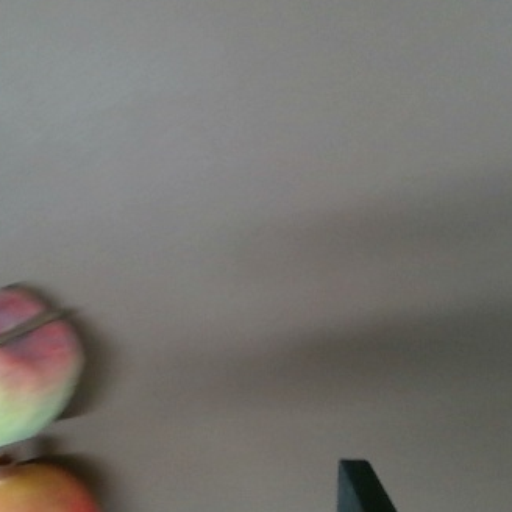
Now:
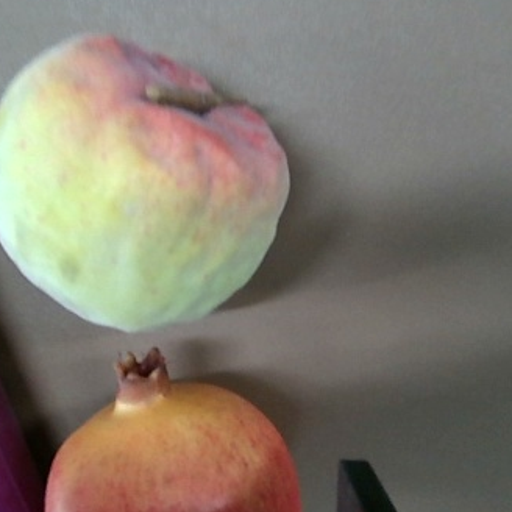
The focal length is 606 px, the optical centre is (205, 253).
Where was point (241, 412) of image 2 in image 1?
[57, 486]
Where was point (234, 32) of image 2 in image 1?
[59, 268]
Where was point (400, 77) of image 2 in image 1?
[149, 298]
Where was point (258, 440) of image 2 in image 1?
[63, 502]
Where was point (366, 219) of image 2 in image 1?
[135, 373]
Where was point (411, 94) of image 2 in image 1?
[155, 307]
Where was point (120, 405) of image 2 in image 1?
out of view
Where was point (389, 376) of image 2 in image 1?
[153, 459]
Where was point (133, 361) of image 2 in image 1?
[1, 456]
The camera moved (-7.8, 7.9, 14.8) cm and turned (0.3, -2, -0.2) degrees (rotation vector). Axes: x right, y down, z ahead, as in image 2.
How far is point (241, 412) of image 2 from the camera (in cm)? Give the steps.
In image 1: (57, 486)
Lens distortion: small
With the camera's turn undone = (57, 486) rotated by (-0.3, 2, 0.2) degrees = (78, 487)
Parallax in x = 78 - 241 = -163 px
Pixels from centre = 78 - 205 = -127 px
Depth = (focal length * move right - pixels from centre * move ahead) / parallax = (606 * (-7.8) - (-127) * 14.8) / (-163) = (-4726.8 - (-1879.6)) / (-163) = -2847.2 / (-163) = 17.5 cm
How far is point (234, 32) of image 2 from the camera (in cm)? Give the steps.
In image 1: (59, 268)
Lens distortion: small
With the camera's turn undone = (59, 268) rotated by (-0.3, 2, 0.2) degrees = (81, 271)
Parallax in y = 271 - 32 = 239 px
Pixels from centre = 271 - 253 = 18 px
Depth = (focal length * move down - pixels from centre * move ahead) / parallax = (606 * 7.9 - 18 * 14.8) / 239 = (4787.4 - 266.4) / 239 = 4521 / 239 = 18.9 cm
